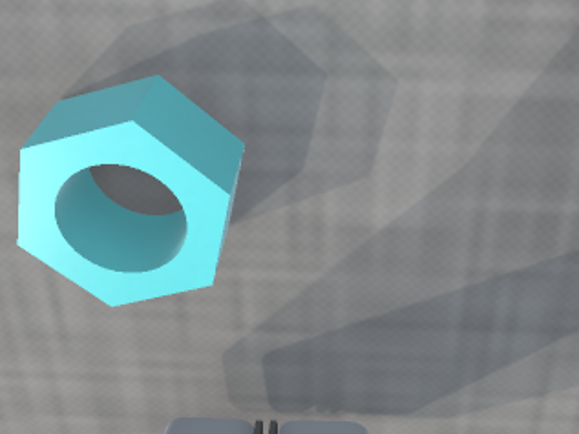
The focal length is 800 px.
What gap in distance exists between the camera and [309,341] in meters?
0.08

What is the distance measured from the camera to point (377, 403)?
3.41 inches

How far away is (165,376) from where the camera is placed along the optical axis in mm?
87

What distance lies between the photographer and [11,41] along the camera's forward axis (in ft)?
0.22

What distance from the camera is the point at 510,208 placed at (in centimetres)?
7.1

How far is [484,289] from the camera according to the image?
0.251 ft

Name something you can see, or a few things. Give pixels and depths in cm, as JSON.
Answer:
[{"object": "nut", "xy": [114, 232], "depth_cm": 7.2}]

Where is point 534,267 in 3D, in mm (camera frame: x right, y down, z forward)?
(23, 5, 75)

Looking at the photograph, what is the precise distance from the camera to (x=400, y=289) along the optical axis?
7.7cm

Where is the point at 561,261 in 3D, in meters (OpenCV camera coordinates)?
(0.026, 0.004, 0.074)

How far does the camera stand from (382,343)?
0.08 metres
